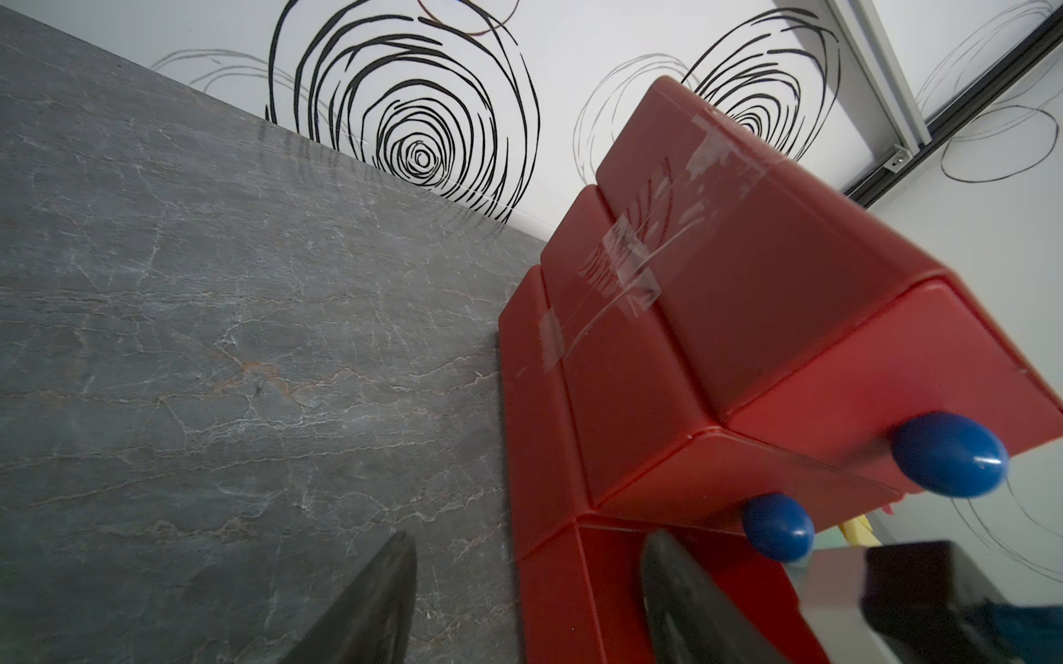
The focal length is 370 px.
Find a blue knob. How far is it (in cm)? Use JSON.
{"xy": [950, 455], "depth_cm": 13.3}
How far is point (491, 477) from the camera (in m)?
0.25
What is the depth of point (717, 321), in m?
0.15
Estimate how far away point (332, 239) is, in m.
0.31
